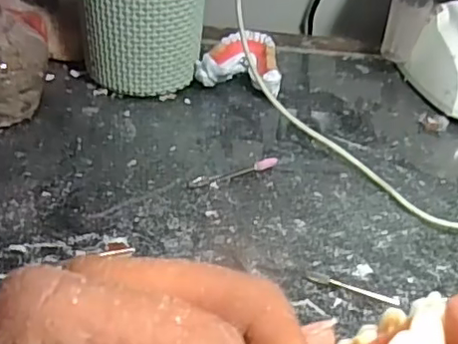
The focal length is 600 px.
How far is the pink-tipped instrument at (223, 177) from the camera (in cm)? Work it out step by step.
Opposite edges: (188, 185), (278, 161)
Actual size ≈ 6.1 cm
Apparent size = sqrt((278 - 188)^2 + (185 - 161)^2) = 93 px
Distance from the camera = focal length * actual size / apparent size = 600 * 6.1 / 93 = 39.4 cm
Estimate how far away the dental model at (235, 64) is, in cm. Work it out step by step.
Opposite edges: (195, 74), (281, 74)
Actual size ≈ 6.8 cm
Apparent size = 281 - 195 = 86 px
Distance from the camera = focal length * actual size / apparent size = 600 * 6.8 / 86 = 47.4 cm
